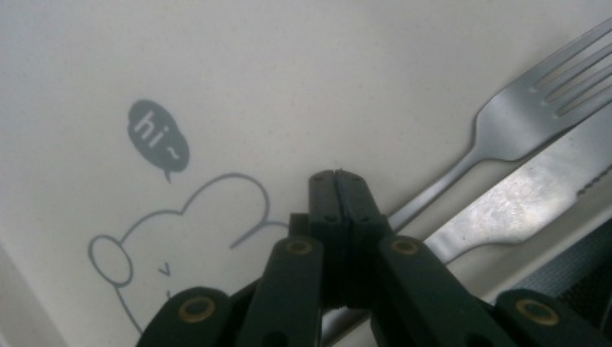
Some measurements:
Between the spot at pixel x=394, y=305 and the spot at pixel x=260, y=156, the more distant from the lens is the spot at pixel x=260, y=156.
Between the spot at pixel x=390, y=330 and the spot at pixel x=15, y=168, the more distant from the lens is the spot at pixel x=15, y=168.
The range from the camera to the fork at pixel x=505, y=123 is 0.11 metres.
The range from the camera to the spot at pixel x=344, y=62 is 0.12 metres.
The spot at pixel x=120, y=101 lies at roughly 0.12 metres from the camera.
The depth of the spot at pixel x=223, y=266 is 0.12 metres.
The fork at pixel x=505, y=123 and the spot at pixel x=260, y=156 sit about 0.09 metres from each other.
